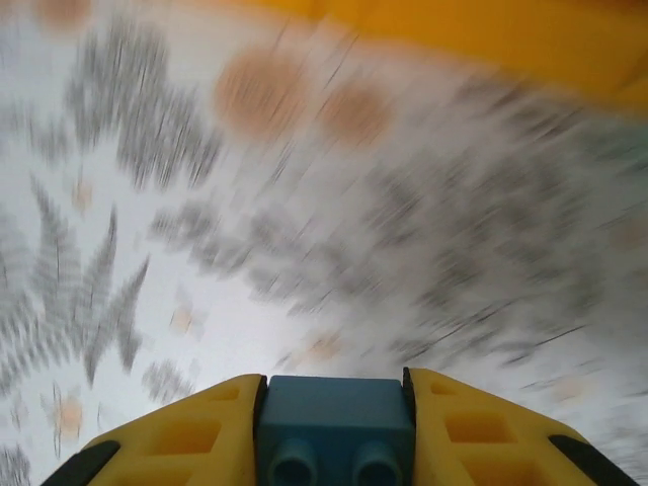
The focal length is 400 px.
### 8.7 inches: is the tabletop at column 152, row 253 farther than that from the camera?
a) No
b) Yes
a) No

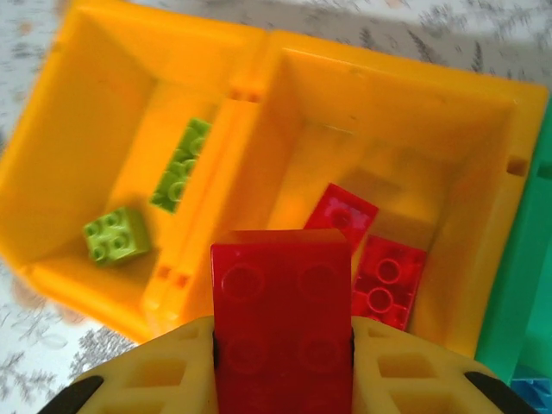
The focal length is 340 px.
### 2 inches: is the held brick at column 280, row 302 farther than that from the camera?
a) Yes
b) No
a) Yes

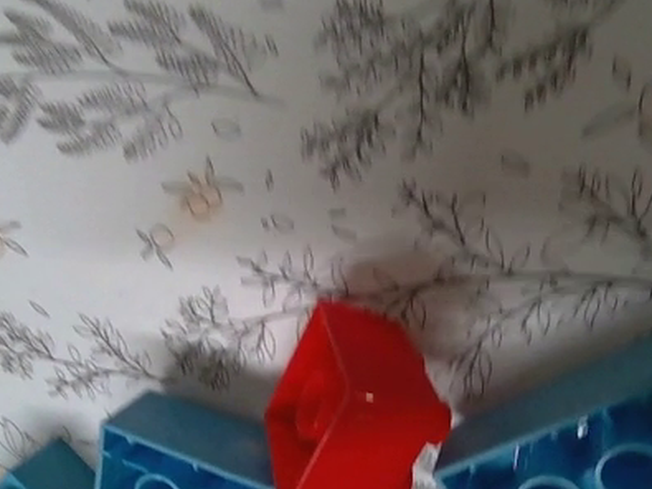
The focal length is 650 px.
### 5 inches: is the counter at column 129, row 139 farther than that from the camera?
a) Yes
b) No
a) Yes

